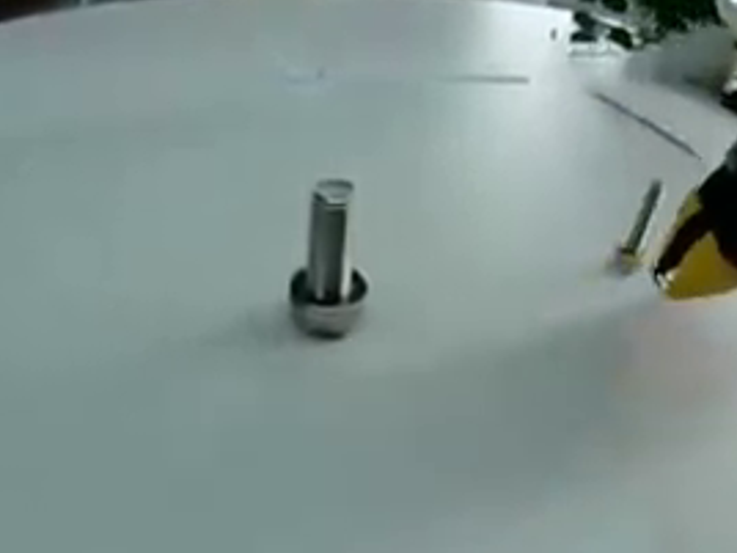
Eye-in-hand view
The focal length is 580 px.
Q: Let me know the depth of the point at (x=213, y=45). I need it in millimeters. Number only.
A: 659
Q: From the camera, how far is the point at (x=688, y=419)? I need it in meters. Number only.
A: 0.243
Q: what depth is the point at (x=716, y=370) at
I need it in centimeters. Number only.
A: 27.5
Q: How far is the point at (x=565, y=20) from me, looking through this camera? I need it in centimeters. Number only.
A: 117.2
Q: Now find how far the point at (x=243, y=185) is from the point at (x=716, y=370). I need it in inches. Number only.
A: 12.2
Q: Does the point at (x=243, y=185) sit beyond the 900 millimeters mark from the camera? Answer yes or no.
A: No
